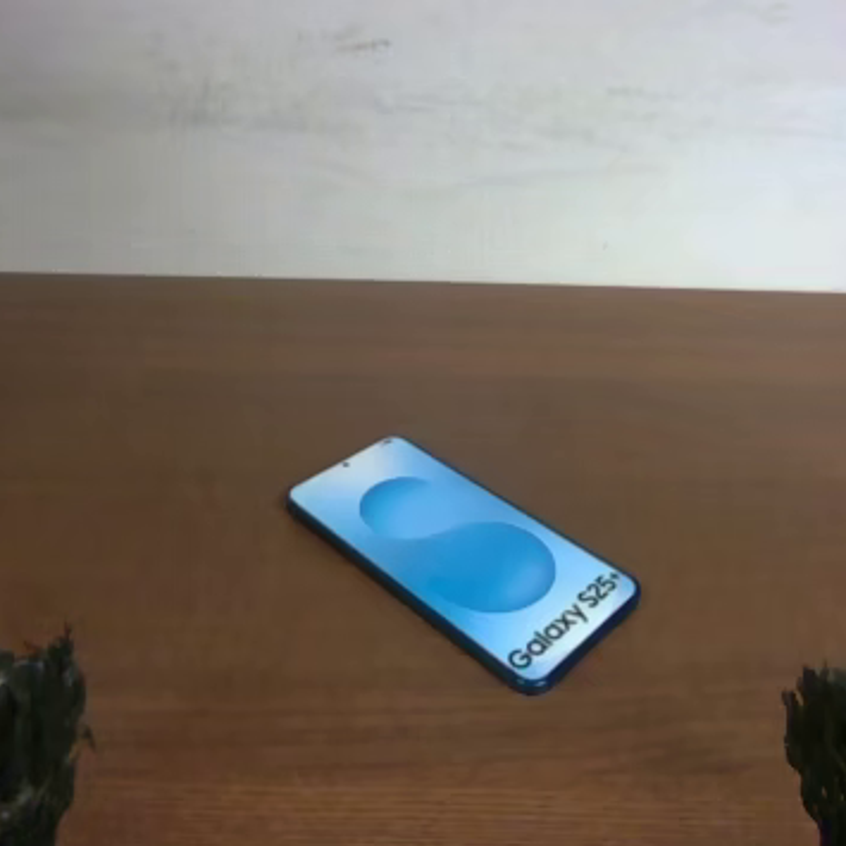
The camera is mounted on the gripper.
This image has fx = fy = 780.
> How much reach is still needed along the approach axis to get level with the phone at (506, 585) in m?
0.193
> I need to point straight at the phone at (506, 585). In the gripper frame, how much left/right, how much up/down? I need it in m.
0.023 right, 0.129 down
